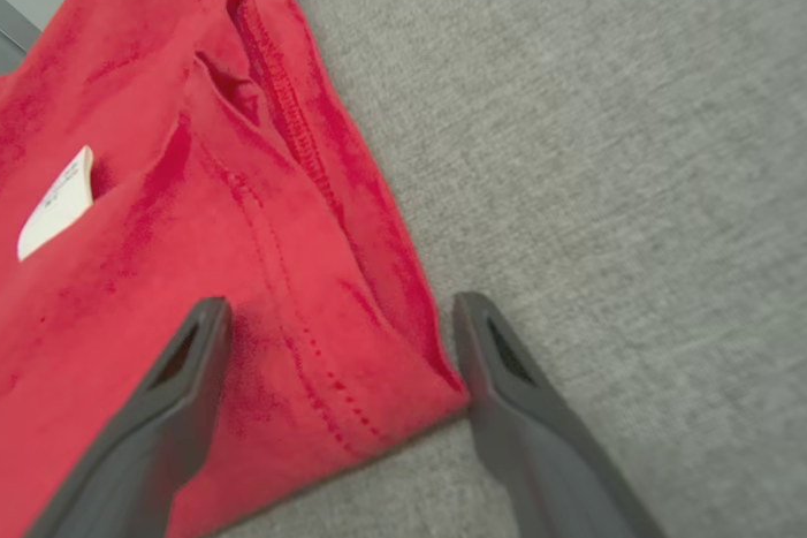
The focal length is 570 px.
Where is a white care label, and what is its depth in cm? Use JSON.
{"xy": [62, 204], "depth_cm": 16.5}
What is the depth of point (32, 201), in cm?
19.1
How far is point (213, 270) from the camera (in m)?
0.127
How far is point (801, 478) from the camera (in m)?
0.069
